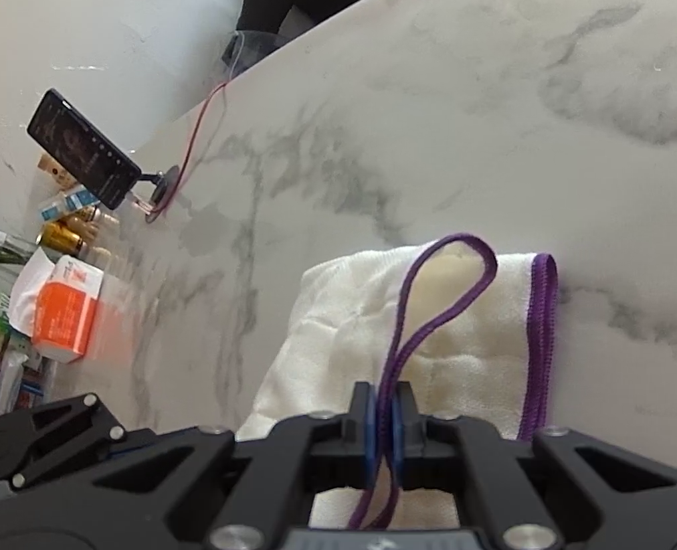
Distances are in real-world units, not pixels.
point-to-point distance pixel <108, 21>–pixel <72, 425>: 106.9 centimeters.
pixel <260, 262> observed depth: 36.0 centimeters.
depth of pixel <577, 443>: 7.9 centimeters.
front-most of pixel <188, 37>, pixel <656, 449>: Pixel <656, 449>.
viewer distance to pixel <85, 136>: 53.3 centimeters.
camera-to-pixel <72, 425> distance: 22.5 centimeters.
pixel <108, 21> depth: 96.3 centimeters.
